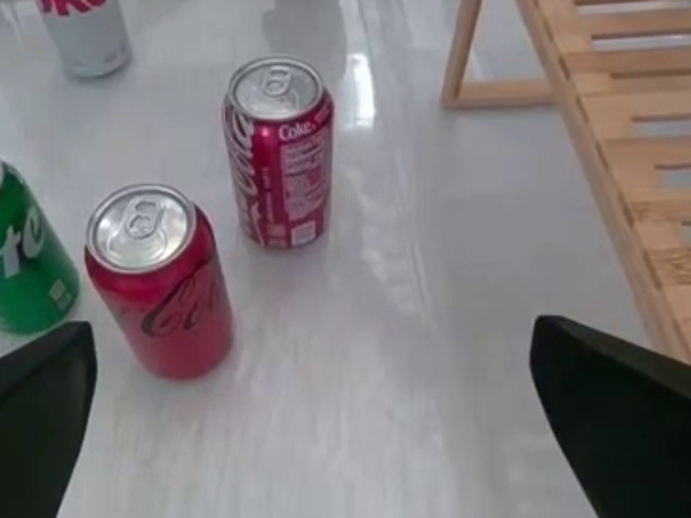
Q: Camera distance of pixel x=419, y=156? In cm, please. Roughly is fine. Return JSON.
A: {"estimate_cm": 49}
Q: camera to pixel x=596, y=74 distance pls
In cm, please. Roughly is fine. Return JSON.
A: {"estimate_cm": 28}
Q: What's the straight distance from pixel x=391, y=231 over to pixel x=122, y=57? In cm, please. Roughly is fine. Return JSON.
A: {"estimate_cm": 30}
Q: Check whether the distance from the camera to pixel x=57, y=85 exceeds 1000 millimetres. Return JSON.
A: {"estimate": false}
